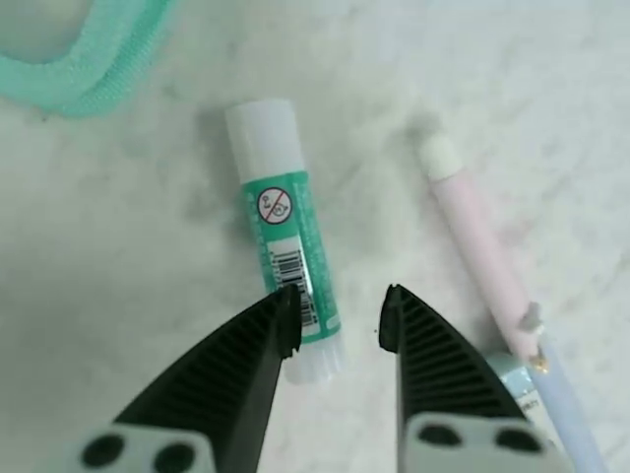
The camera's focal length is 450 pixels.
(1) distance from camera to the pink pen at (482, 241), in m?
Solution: 0.154m.
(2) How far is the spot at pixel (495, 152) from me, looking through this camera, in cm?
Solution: 15.9cm.
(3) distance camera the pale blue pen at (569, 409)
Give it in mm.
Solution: 155mm.
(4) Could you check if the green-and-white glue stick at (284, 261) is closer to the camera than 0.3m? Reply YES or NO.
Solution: YES.
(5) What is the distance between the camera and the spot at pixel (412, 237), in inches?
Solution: 6.2in.
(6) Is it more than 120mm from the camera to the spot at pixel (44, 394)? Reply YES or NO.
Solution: YES.
